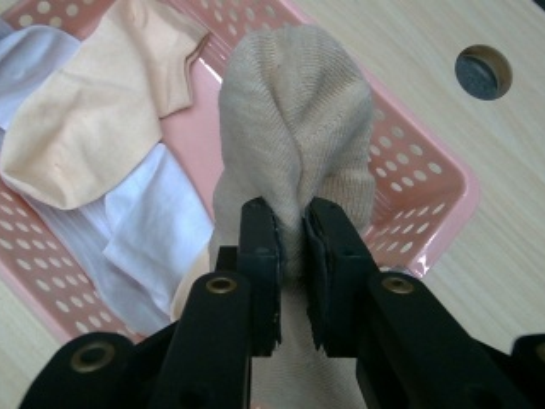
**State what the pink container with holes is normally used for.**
It is normally used for storing or carrying small items.

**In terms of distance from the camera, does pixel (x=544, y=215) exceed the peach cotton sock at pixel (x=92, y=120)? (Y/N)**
Y.

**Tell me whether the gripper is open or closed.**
Mostly closed, pinching something.

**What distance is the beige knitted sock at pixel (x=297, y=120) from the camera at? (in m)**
0.105 m.

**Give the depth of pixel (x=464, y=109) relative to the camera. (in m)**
0.305 m.

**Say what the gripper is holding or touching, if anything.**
The gripper is holding a beige knitted sock.

